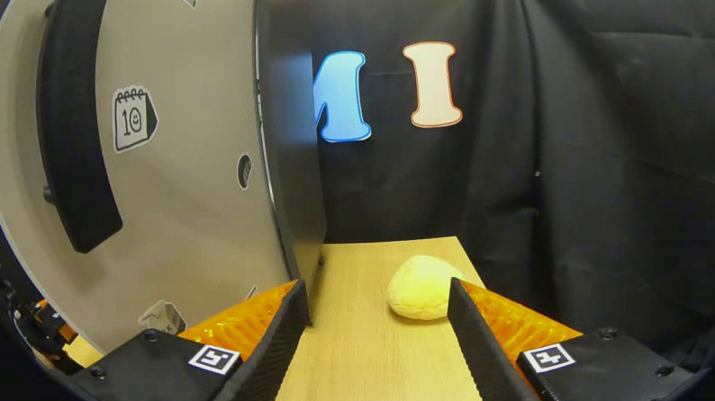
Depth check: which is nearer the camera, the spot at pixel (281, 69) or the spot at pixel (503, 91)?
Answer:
spot at pixel (281, 69)
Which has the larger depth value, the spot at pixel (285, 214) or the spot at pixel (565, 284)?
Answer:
spot at pixel (565, 284)
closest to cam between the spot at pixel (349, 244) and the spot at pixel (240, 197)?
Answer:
spot at pixel (240, 197)
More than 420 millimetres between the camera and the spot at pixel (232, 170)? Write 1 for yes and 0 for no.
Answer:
0
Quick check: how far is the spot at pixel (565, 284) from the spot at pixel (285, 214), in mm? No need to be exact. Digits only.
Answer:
843
